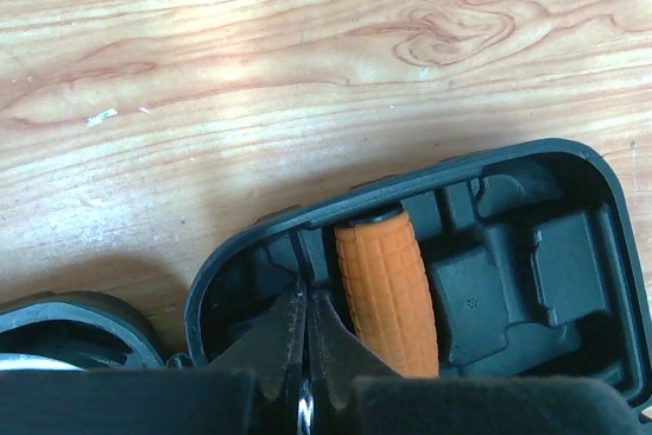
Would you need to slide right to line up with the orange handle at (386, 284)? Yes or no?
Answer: yes
